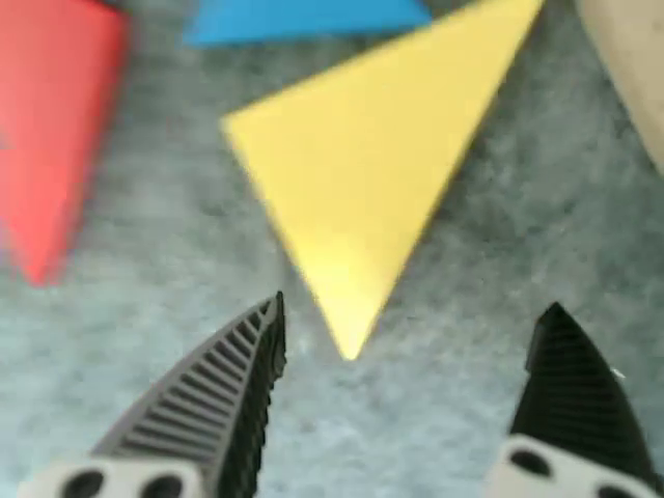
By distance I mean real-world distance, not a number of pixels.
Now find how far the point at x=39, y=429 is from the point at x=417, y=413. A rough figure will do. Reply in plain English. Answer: Estimated: 12 cm.
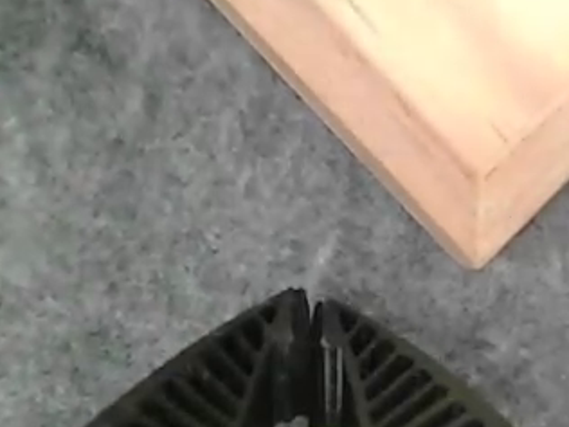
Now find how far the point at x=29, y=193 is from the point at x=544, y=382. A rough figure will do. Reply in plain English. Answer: Estimated: 9 cm.
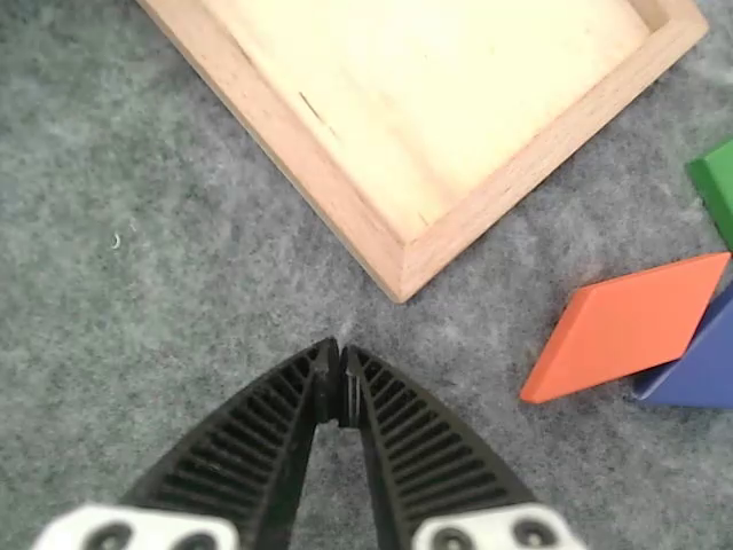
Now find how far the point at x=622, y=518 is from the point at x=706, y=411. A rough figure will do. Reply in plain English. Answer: Estimated: 4 cm.
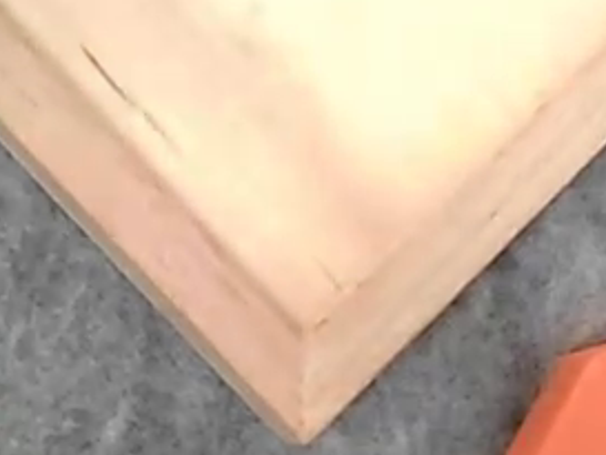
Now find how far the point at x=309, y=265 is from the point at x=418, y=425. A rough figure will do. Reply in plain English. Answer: Estimated: 3 cm.
